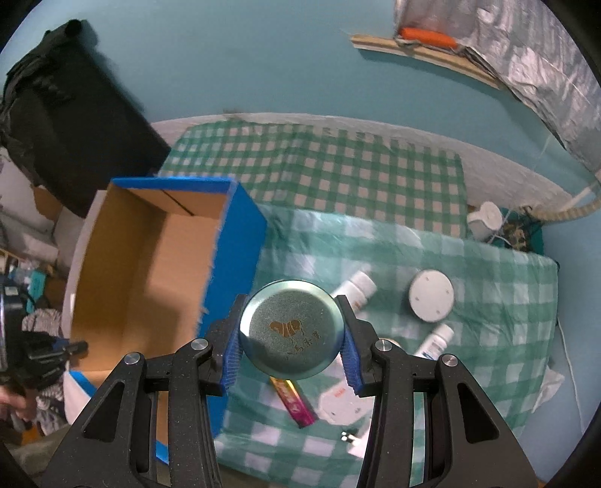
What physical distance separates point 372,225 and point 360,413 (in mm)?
229

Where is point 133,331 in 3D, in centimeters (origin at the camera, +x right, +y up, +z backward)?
(-25.7, -14.6, -29.6)

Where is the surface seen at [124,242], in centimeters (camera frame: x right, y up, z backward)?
(-26.3, 0.0, -29.9)

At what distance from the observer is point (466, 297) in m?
0.228

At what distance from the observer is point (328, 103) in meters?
0.657

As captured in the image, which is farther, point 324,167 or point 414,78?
point 324,167

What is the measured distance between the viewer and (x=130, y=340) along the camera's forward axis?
293 mm

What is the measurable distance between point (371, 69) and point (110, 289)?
2.542 feet

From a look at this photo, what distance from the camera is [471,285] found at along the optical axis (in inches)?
9.06

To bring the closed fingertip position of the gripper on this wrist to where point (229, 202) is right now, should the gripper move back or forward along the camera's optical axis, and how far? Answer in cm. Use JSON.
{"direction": "forward", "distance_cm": 6.3}

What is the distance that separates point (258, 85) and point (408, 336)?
0.803 meters

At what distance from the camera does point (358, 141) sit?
2.318ft

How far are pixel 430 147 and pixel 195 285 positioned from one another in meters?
0.805

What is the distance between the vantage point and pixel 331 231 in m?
0.289

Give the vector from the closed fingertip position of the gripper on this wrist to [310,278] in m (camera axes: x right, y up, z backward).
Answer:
(0.022, -0.006, -0.148)

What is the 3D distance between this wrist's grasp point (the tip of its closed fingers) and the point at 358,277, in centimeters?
13.4

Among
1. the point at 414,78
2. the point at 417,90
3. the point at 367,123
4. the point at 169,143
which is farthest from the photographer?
the point at 169,143

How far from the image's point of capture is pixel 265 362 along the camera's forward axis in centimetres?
8.7

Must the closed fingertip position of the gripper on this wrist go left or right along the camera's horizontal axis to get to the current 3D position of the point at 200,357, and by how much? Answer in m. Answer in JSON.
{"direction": "left", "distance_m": 0.033}

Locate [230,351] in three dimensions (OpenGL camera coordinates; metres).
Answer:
(-0.022, -0.040, -0.077)

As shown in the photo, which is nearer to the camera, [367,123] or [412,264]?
[412,264]

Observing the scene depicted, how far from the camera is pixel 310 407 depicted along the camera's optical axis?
0.741ft

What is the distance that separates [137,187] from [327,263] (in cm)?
27.8

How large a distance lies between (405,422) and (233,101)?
0.946m

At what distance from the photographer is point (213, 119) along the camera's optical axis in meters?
0.858

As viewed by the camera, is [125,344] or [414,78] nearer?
[125,344]

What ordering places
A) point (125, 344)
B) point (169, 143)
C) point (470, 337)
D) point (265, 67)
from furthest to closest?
point (169, 143) → point (265, 67) → point (125, 344) → point (470, 337)
